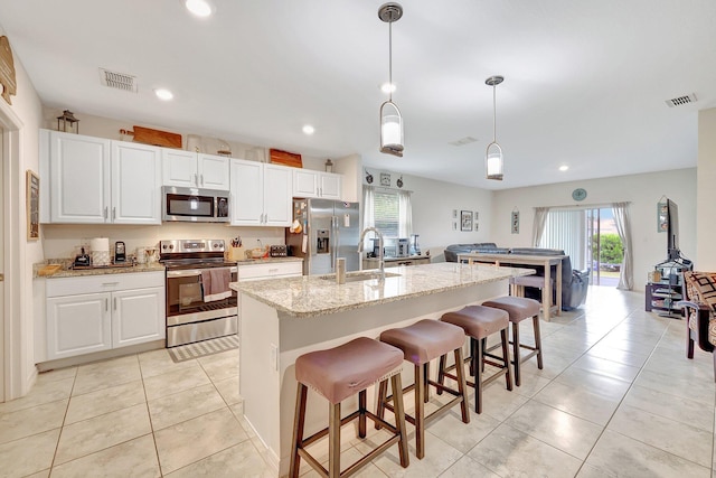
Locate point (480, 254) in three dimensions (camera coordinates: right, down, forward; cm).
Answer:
(207, 26, 528)

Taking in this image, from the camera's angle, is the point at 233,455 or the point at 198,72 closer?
the point at 233,455

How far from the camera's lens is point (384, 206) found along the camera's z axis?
21.1ft

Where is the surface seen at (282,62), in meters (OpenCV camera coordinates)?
(-0.57, -1.33, 2.36)

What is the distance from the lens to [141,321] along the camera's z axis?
10.5 ft

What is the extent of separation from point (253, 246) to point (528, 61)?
3.85 m

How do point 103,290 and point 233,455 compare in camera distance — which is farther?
point 103,290

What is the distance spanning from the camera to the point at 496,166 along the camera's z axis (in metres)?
2.82

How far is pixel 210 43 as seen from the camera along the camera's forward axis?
83.7 inches

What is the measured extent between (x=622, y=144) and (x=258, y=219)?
5.34 m

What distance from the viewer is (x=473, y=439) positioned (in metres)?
1.90

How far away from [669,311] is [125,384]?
6859mm

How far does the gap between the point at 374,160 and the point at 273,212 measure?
213 centimetres

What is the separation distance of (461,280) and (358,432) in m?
1.22

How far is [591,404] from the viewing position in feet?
7.48

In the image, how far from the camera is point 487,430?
1990 millimetres

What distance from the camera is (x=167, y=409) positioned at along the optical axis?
7.36 feet

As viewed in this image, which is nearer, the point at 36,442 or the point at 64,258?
the point at 36,442

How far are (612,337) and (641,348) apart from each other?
37 cm

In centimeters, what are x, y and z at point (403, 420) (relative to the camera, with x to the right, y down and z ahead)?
(23, 93, 161)

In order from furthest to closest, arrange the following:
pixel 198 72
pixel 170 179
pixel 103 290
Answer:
pixel 170 179
pixel 103 290
pixel 198 72

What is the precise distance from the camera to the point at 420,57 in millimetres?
2289

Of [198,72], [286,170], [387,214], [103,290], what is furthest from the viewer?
[387,214]
